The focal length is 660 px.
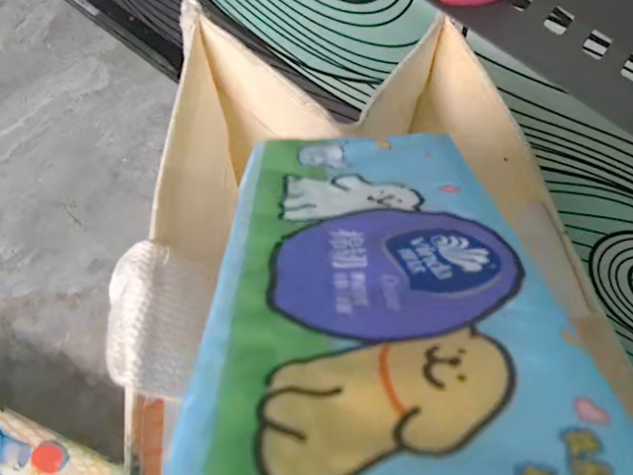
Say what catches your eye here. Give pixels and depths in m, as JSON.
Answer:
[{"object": "light blue cartoon-printed tissue pack", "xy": [407, 460], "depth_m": 0.082}]

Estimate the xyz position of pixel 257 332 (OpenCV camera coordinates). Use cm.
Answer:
(-0.8, 1.3, 10.5)

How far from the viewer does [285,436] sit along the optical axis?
8.6cm

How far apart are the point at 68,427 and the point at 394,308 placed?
39.5 cm

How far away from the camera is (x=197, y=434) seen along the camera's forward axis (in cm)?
8.8

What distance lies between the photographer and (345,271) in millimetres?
121

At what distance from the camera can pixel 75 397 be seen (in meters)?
0.462

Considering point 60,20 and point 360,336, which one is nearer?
point 360,336

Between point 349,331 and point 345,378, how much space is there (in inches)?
0.44

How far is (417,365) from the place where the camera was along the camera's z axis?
97 mm

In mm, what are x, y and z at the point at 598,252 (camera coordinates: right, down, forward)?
(204, 9, 458)

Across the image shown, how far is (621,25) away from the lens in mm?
168

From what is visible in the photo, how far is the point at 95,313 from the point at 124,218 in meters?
0.072

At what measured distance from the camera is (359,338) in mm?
104

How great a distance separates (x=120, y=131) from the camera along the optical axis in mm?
557

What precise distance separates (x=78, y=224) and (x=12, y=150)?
3.24 inches
